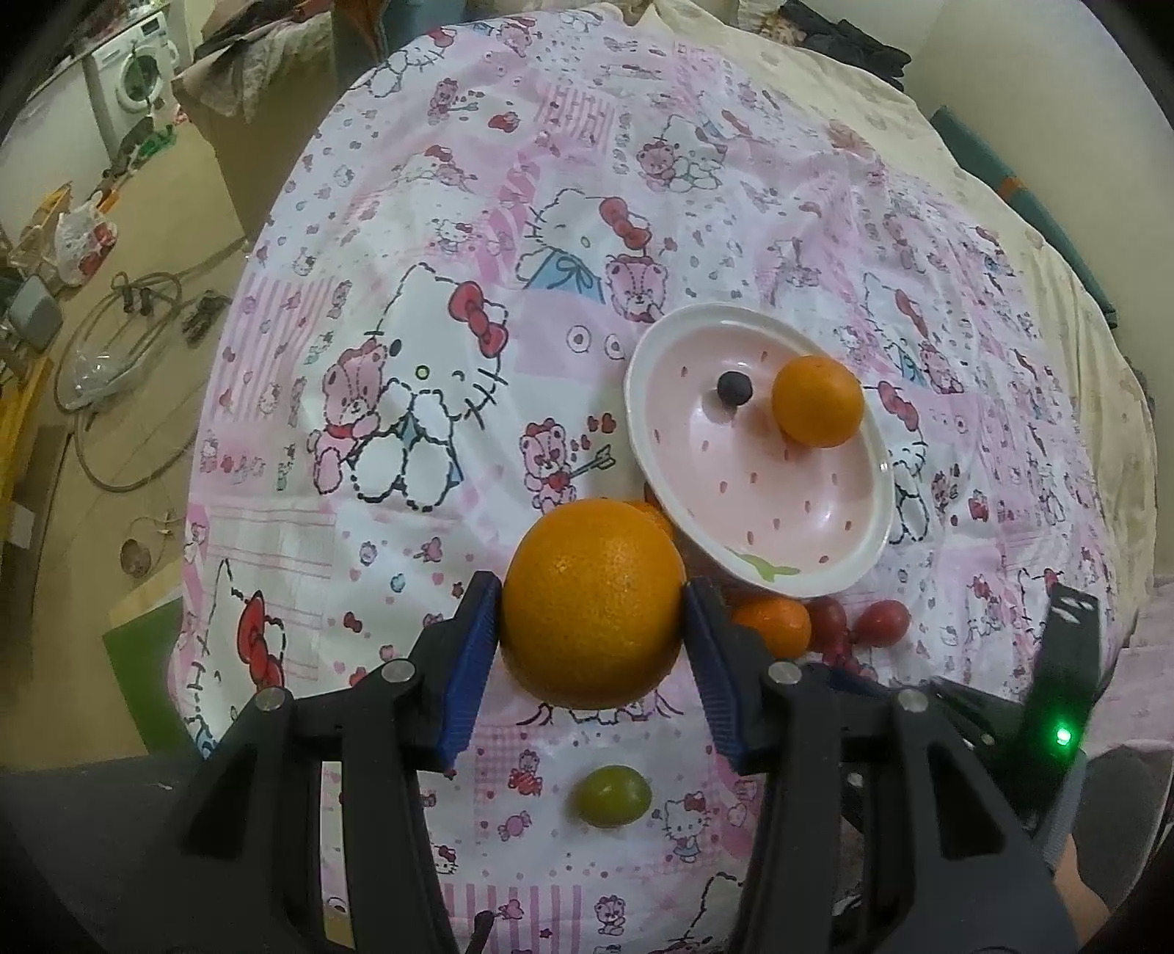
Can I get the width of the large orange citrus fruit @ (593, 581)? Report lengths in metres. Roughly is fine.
Something like 0.04 metres.

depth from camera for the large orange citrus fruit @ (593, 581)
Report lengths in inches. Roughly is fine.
Maybe 4 inches.

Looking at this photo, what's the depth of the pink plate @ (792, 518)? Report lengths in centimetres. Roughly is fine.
The camera is 26 centimetres from the pink plate @ (792, 518).

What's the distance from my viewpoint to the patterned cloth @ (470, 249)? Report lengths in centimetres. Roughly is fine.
It's about 25 centimetres away.

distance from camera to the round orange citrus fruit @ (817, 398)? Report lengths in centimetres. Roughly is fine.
24 centimetres.

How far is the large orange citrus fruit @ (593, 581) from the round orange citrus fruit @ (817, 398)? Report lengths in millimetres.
About 207 millimetres.

